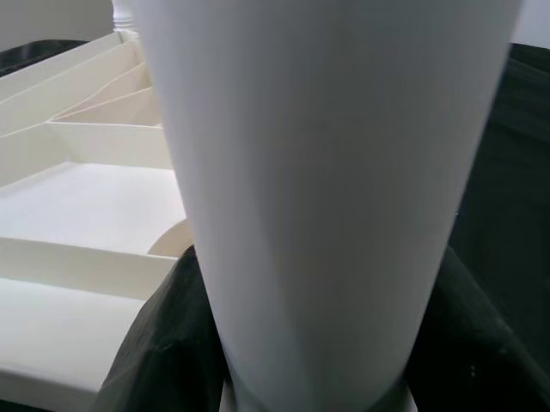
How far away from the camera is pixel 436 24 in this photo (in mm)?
39

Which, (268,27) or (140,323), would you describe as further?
(140,323)

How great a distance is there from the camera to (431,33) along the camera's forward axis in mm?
40

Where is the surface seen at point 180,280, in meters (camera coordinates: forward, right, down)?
(0.064, -0.018, 0.015)

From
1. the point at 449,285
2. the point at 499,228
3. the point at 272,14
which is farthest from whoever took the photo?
the point at 499,228

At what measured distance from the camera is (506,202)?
8.42 inches

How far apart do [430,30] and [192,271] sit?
54mm

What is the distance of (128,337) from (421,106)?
60 millimetres

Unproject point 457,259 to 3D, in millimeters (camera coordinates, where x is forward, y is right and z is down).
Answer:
(66, 35, 11)

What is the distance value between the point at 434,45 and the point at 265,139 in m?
0.023

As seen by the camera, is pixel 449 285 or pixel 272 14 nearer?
pixel 272 14

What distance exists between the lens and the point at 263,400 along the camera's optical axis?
0.200 ft

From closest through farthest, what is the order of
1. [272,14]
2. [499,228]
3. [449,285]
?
[272,14]
[449,285]
[499,228]

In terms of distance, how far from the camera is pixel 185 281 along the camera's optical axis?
0.210ft

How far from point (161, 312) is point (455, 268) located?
5.4 cm

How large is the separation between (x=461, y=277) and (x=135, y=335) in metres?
0.059

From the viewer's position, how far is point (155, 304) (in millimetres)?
62

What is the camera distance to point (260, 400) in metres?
0.061

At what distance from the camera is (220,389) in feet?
0.204

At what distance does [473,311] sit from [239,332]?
0.129 ft

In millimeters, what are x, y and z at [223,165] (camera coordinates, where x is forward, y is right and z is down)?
(51, -8, -5)

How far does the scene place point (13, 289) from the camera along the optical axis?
0.156m
